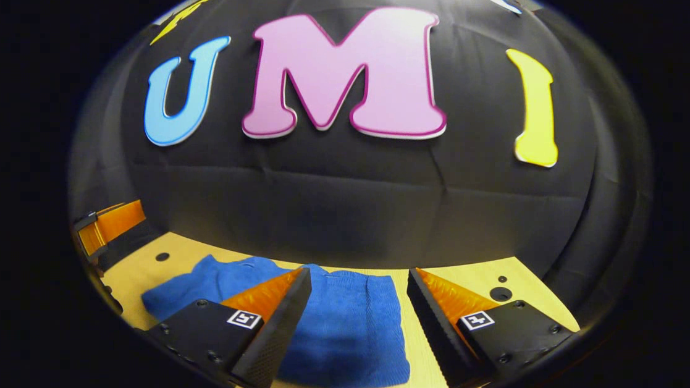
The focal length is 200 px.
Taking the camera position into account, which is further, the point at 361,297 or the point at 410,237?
the point at 410,237

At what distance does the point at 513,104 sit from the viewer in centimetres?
24.8

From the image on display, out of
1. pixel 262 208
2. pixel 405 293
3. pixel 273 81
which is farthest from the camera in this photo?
pixel 262 208

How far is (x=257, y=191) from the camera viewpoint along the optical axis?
373 mm

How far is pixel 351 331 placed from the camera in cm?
23.3

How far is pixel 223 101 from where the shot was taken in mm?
315

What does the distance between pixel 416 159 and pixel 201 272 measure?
20.88 inches

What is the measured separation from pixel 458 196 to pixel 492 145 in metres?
0.133

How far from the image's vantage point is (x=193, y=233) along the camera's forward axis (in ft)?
1.503

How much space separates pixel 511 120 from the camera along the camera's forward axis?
0.260m

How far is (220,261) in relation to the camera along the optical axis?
0.398 metres

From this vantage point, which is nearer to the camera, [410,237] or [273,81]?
[273,81]

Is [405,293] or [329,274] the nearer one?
[405,293]

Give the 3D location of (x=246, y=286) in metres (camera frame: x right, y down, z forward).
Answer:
(-0.197, 0.206, 0.313)

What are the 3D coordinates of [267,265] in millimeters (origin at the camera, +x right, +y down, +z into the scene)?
(-172, 179, 386)

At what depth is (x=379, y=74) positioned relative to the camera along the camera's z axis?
0.879 feet

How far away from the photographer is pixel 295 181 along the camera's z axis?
35.4cm

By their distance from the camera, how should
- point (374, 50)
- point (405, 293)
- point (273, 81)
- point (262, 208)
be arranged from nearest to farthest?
point (374, 50), point (273, 81), point (405, 293), point (262, 208)

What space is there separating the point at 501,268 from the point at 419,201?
0.319 m

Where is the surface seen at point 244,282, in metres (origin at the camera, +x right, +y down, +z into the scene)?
(-0.204, 0.200, 0.325)

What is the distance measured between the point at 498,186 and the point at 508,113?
0.172m

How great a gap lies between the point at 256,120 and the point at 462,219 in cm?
45.5

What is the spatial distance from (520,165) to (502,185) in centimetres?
6.9
